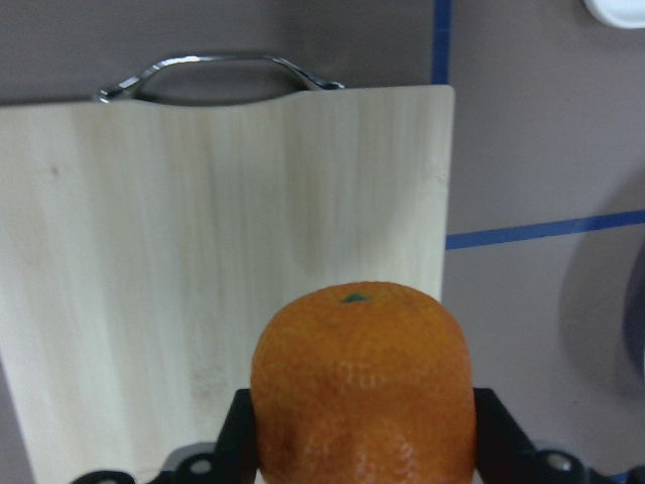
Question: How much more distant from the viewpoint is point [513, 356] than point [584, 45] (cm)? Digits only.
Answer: 6.0

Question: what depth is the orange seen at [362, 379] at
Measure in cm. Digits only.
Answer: 13.0

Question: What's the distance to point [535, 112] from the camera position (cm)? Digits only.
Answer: 28.1

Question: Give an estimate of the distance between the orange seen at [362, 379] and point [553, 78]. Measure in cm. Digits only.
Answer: 23.7

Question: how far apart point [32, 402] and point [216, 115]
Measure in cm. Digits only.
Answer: 18.7

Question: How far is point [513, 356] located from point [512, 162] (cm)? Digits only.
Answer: 14.1

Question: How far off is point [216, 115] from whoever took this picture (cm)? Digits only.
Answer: 23.1

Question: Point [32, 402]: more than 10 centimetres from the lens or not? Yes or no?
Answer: yes

